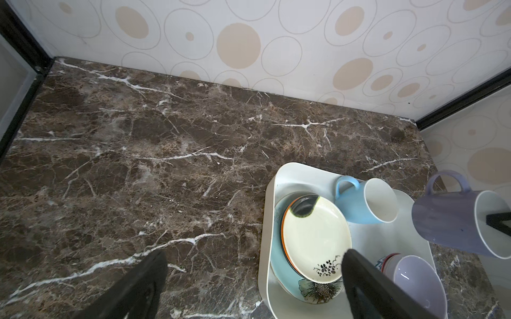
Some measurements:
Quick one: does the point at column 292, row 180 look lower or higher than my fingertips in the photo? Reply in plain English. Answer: The point at column 292, row 180 is higher in the photo.
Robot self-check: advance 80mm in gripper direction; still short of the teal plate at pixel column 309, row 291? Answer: Yep
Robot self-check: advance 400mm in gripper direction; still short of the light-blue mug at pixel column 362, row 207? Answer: Nope
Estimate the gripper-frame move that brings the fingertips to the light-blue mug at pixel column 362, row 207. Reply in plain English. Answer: In the end effector's own frame, reaching the light-blue mug at pixel column 362, row 207 takes a move of 8.6in to the right, 5.8in down and 8.2in forward.
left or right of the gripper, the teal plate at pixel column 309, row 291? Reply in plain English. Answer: To center on the teal plate at pixel column 309, row 291, the arm must translate right.
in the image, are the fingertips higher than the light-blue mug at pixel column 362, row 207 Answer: Nope.
